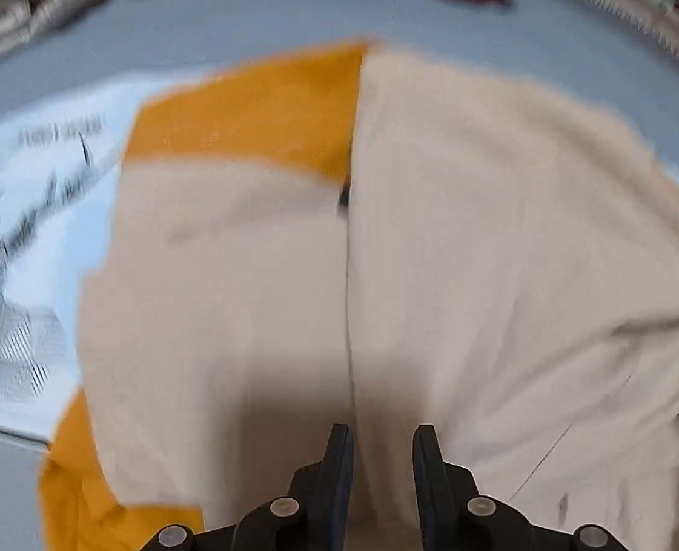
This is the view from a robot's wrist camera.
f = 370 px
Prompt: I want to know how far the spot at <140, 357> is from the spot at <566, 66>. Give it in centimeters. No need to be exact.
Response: approximately 56 cm

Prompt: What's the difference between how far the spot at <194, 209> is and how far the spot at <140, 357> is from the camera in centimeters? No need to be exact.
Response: approximately 4 cm

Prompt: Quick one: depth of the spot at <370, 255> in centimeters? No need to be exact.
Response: approximately 17 cm

